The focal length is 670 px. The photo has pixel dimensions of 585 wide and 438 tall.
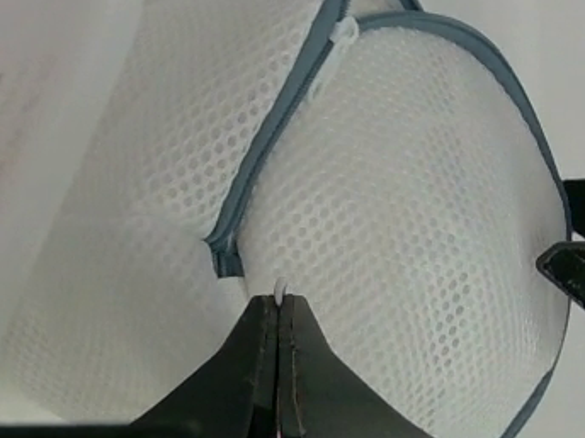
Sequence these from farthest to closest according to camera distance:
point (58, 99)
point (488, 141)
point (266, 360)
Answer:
1. point (488, 141)
2. point (58, 99)
3. point (266, 360)

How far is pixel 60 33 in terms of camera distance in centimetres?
18.7

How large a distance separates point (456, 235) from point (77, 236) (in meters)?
0.115

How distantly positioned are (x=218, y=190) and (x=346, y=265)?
41 mm

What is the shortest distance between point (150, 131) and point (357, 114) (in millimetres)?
61

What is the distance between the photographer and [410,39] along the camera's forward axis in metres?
0.214

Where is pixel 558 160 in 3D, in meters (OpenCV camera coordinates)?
(0.206, -0.045, 0.519)

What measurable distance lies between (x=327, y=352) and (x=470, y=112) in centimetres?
13.8

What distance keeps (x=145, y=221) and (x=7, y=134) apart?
0.045 m

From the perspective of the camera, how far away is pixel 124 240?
18.9 centimetres

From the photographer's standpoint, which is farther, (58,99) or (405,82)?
(405,82)

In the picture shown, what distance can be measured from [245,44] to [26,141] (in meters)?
0.066

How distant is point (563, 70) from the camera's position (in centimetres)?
53.0

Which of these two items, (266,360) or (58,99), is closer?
(266,360)

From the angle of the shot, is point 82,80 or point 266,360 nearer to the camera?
point 266,360

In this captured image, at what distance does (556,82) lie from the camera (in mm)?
524

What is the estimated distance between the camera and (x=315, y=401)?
8.7cm

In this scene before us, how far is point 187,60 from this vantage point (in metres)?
0.201

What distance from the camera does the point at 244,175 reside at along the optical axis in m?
0.182

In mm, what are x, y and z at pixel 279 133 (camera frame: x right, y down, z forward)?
(-4, -24, 184)

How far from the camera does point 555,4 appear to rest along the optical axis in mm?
528

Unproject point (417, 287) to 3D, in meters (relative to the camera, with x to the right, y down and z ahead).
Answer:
(0.037, 0.020, 0.197)

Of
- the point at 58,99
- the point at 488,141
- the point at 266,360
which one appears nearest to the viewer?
the point at 266,360
